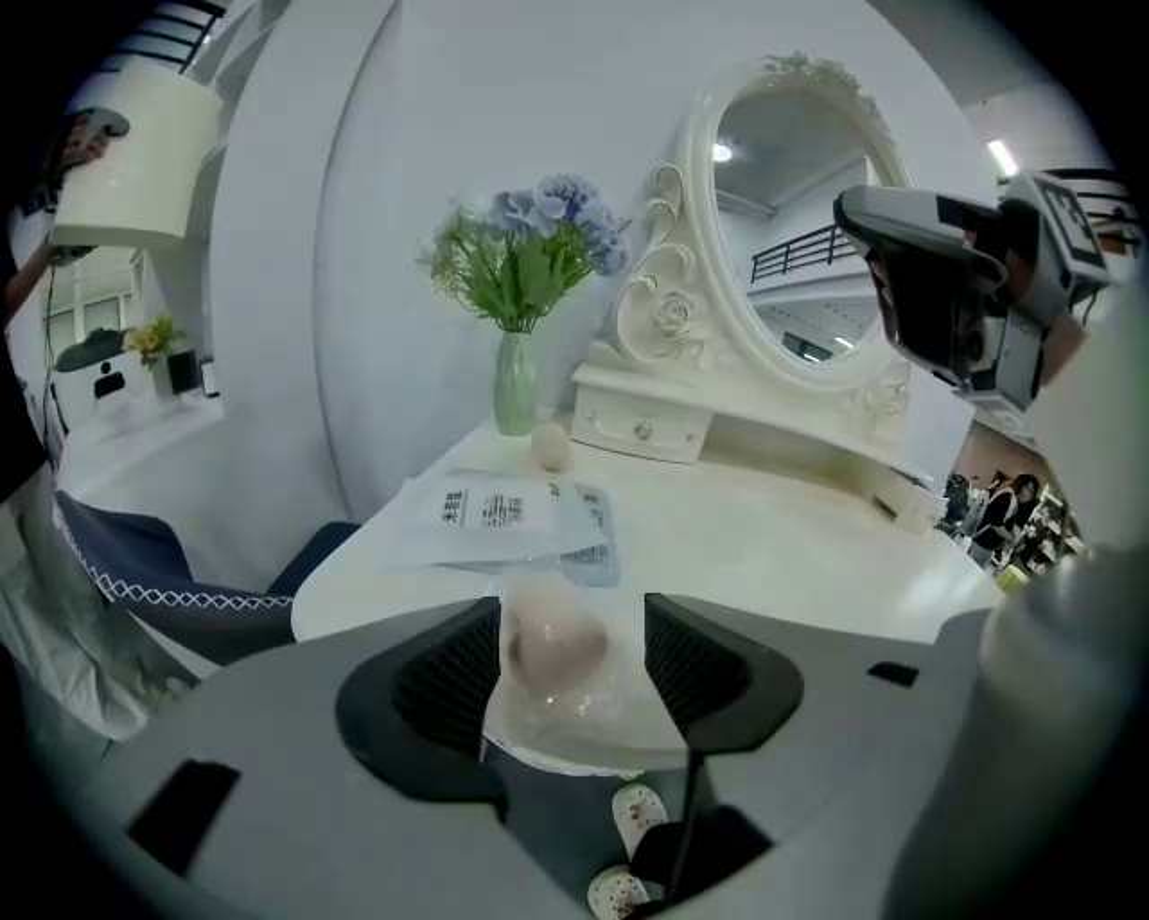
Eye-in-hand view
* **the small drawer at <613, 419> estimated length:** 16.4 cm
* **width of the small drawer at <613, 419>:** 6.8 cm
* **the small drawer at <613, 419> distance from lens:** 31.7 cm
